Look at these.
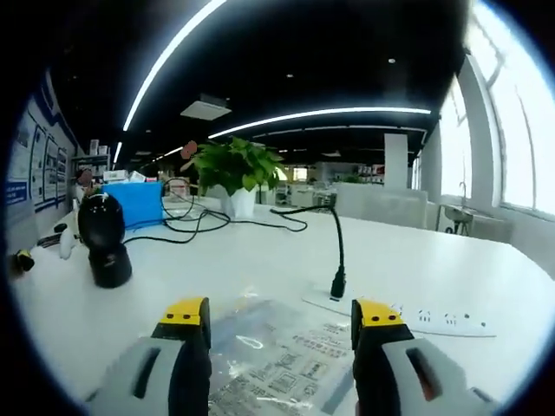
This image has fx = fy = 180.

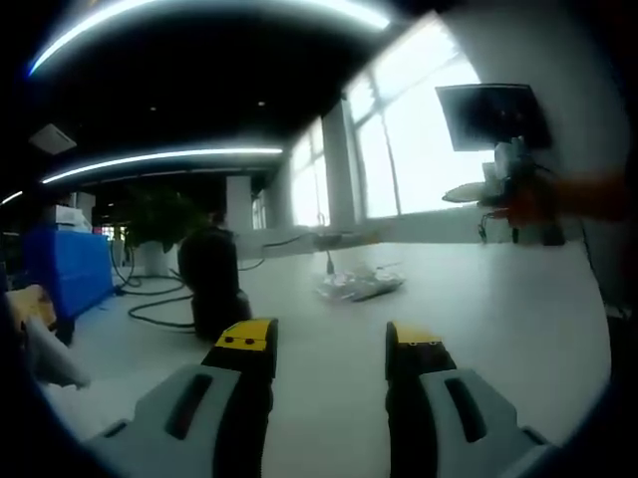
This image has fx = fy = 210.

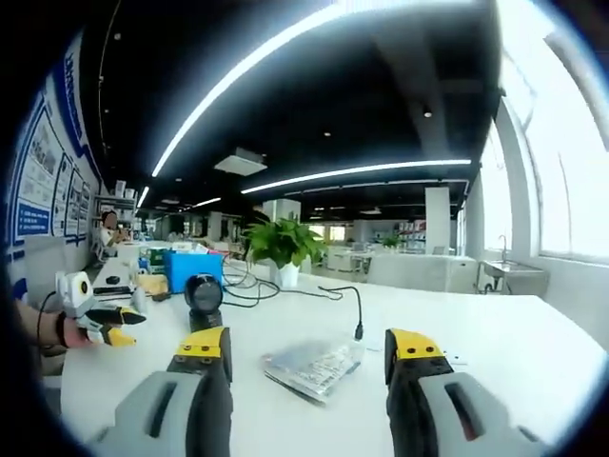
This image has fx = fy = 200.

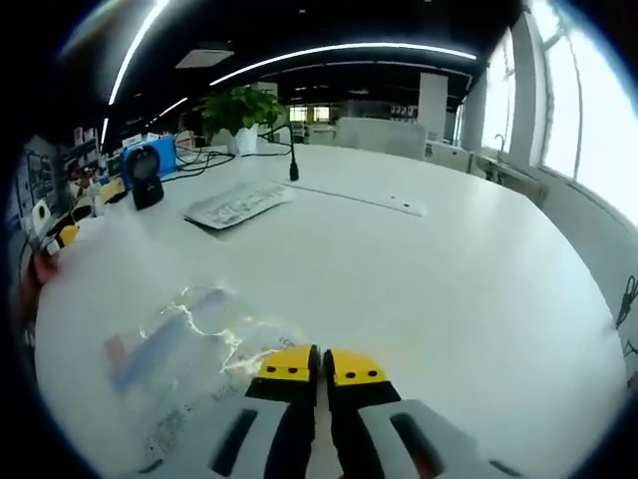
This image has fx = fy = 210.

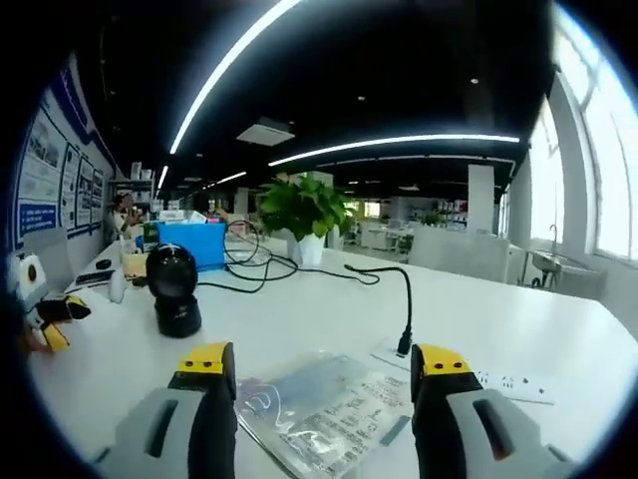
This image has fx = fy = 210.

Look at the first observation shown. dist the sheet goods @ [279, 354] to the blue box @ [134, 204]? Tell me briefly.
Just about 58.0 centimeters.
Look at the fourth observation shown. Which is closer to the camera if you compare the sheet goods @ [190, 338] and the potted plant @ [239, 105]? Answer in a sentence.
That would be the sheet goods.
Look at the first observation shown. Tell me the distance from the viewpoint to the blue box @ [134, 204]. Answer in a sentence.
That's 42.4 centimeters.
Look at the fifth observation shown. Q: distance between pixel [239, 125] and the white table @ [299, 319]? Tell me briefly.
Roughly 422.5 centimeters.
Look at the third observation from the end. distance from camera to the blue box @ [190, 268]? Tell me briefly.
62.7 centimeters.
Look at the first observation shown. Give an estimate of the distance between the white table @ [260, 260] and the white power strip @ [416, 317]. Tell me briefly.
About 27.6 centimeters apart.
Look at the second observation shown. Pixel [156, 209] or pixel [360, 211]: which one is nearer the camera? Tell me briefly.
Closer: pixel [156, 209]
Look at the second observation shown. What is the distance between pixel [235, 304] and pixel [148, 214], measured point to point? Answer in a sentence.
It comes to 50.1 centimeters.
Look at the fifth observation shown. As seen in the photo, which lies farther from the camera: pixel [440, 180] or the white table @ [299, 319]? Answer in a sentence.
Pixel [440, 180] is deeper.
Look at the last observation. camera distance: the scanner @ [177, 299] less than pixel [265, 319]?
Yes.
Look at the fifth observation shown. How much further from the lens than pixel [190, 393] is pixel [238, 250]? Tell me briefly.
Just about 84.8 centimeters.
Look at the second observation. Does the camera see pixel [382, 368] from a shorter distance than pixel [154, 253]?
Yes.
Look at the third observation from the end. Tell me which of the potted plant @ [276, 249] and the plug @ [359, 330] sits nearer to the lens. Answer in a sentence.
The plug is closer to the camera.
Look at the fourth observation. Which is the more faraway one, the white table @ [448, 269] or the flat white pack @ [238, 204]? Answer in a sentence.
My answer is the flat white pack.
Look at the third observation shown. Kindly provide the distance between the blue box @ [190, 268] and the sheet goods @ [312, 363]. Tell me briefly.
56.9 centimeters
